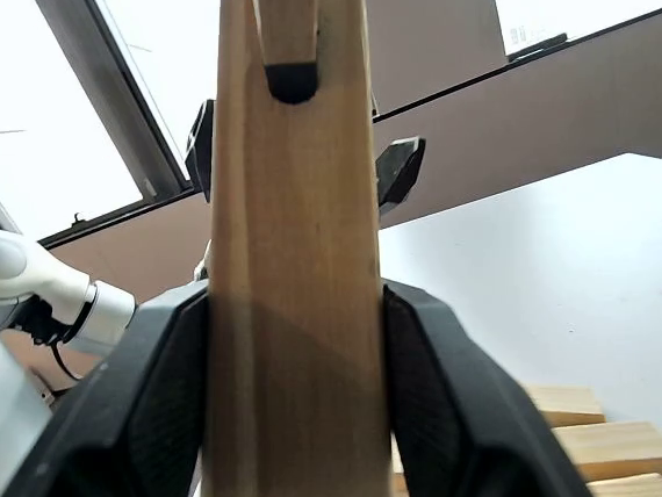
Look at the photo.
Can you measure point x=239, y=364 to point x=523, y=1? Give it in cm.
167.0
How distant is point x=185, y=294 from point x=576, y=4? Give it in cm.
173.6
which one closer to camera, point x=239, y=364 or point x=523, y=1?
point x=239, y=364
Point x=576, y=4 is further than point x=265, y=216 by how much? Give it in cm.
122.8
